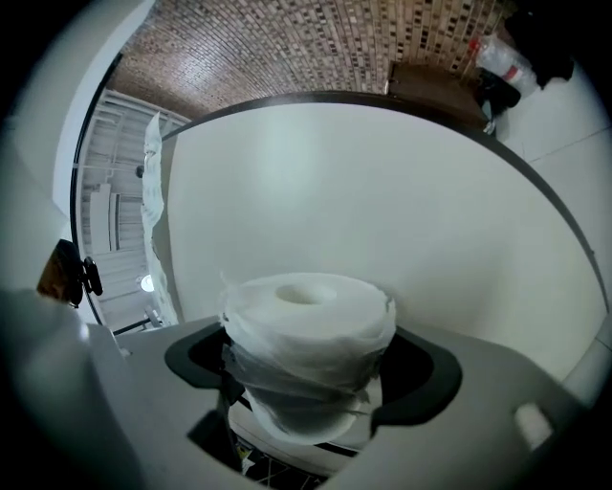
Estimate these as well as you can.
- Estimate the camera's range to point <271, 255>.
[A] 10.3 centimetres
[B] 25.8 centimetres
[C] 16.3 centimetres
[D] 6.5 centimetres
- [C]
- Need the closer of point <424, 206> and point <283, 165> to the camera.
[A] point <424, 206>
[B] point <283, 165>
- [A]
- Under 22 centimetres from the camera, point <355, 180>?
[A] No
[B] Yes
- [B]
